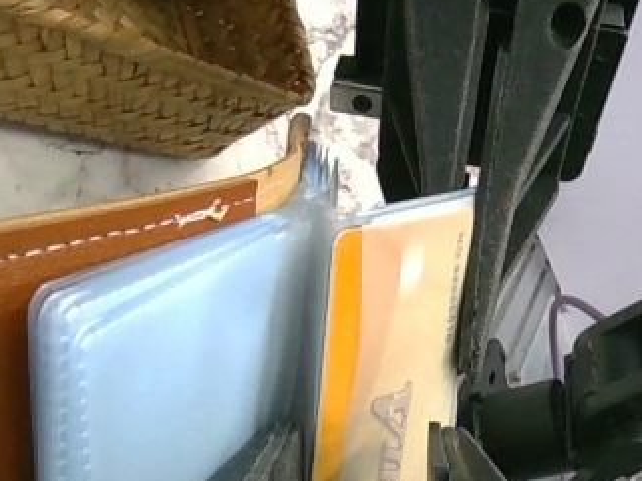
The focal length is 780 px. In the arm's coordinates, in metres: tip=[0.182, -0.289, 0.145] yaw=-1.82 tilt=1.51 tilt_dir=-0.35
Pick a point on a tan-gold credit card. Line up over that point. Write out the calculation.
Tan-gold credit card: pixel (396, 285)
Where the gripper would land: (360, 445)
Error right in the picture ≈ -0.011 m (measured in the arm's xy plane; from this camera angle, the point appears right of the landing spot)
Error up in the picture ≈ 0.025 m
Picture right, in the arm's axes = (cos(yaw), sin(yaw)) = (cos(-1.82), sin(-1.82)) = (-0.247, -0.969)
Picture up, in the arm's axes = (-sin(yaw), cos(yaw)) = (0.969, -0.247)
Move = error right × picture right + error up × picture up = -0.011 × (-0.247, -0.969) + 0.025 × (0.969, -0.247) = (0.027, 0.004) m
New position = tip + move = (0.182, -0.289) + (0.027, 0.004) = (0.209, -0.285) m
Length of the move = √(0.027² + 0.004²) = 0.027 m
Lined up already (within 0.02 m)? 0.027 ≥ 0.02, so no
